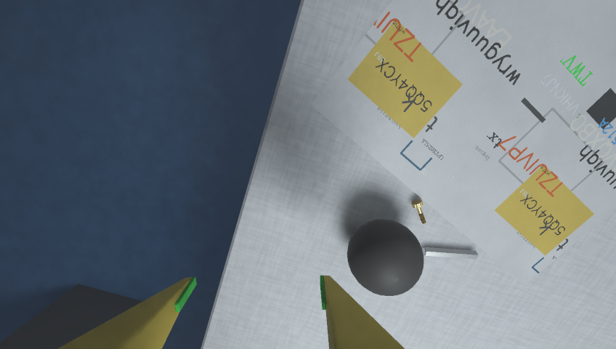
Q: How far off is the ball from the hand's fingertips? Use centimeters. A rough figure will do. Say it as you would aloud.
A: seven centimetres
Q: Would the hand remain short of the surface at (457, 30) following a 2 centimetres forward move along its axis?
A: yes
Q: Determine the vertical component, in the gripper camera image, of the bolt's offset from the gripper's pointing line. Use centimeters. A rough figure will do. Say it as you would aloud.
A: up: three centimetres
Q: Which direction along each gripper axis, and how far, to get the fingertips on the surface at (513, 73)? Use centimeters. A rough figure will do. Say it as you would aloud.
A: right: fifteen centimetres; up: eleven centimetres; forward: four centimetres
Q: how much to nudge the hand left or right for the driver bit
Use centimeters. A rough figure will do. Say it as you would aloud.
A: right: thirteen centimetres
